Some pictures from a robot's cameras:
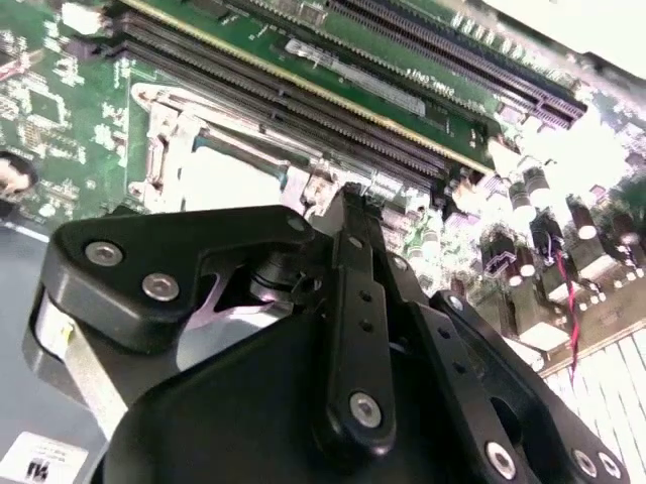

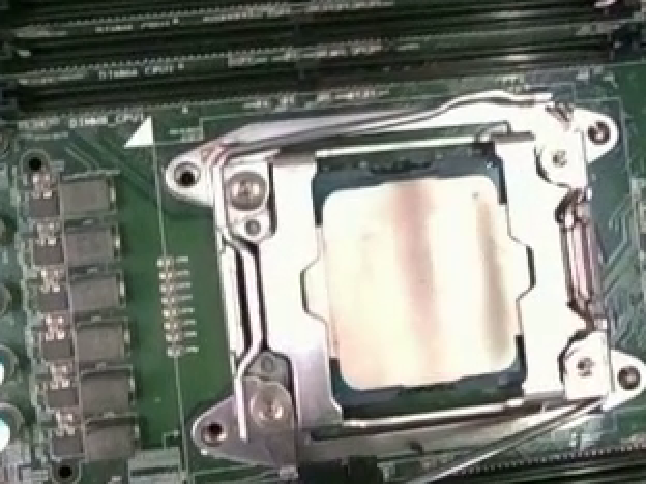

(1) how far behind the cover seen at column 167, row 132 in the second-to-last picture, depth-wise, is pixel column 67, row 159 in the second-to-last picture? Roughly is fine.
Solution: 3 centimetres
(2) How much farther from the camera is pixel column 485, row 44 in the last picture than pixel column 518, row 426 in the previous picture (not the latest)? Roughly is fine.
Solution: 9 centimetres
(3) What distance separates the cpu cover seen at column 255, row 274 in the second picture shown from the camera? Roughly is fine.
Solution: 18 centimetres
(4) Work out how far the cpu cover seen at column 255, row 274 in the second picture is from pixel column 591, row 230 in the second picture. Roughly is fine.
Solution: 7 centimetres
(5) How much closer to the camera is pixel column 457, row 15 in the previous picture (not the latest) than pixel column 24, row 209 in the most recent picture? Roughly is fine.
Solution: 5 centimetres
